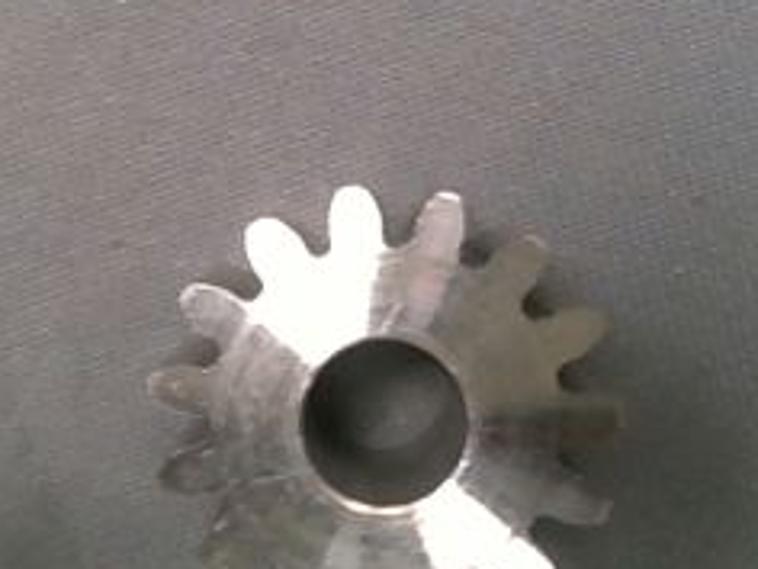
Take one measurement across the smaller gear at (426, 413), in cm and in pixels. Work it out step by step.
Real span ≈ 3.7 cm
Edges: (199, 438), (598, 395)
Span in pixels = √((598 - 199)² + (438 - 395)²) = 401 px
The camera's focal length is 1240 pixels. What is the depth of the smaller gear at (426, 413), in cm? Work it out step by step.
Depth = focal length × real span / span in pixels = 1240 × 3.7 / 401 = 11.4 cm
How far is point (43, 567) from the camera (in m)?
0.135
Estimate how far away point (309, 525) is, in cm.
11.3
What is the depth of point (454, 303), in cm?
11.3
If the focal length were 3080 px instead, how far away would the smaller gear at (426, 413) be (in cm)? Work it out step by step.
Depth = focal length × real span / span in pixels = 3080 × 3.7 / 401 = 28.4 cm
